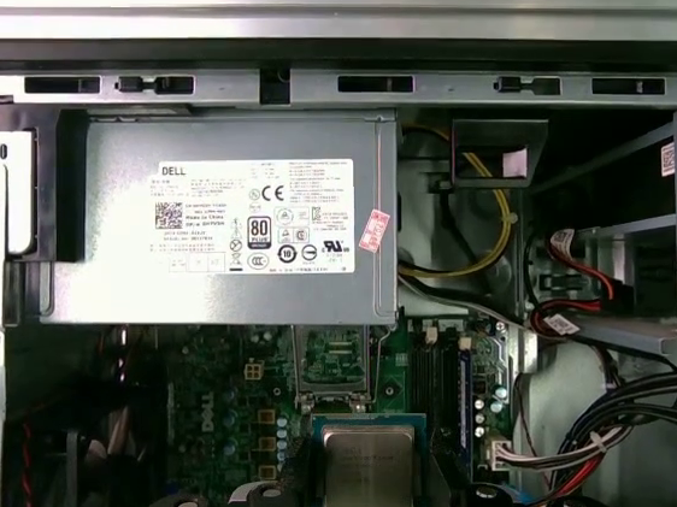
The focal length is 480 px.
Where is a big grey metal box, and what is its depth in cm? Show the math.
Position in the image: (228, 218)
Edges: (219, 113), (219, 322)
Span in the image = 322 − 113 = 209 px
Actual span ≈ 7.8 cm
Depth = focal length × actual span / span in the image = 480 × 7.8 / 209 = 17.9 cm
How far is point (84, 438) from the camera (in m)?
0.181
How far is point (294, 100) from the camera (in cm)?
17.0
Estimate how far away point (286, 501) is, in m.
0.104
